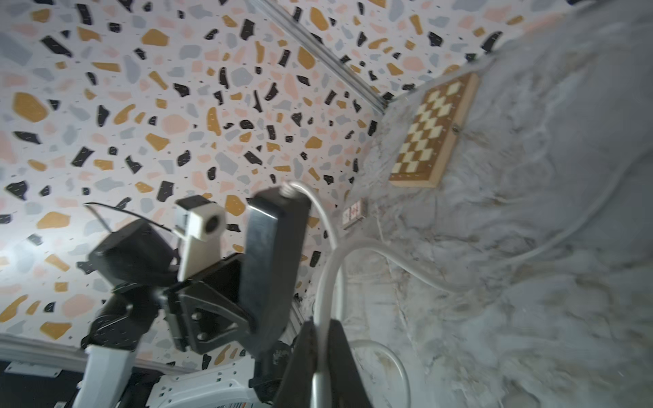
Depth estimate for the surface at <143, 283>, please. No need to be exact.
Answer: 28 cm
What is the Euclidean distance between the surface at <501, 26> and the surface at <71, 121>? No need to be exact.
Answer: 99 cm
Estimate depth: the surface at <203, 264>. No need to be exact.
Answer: 26 cm
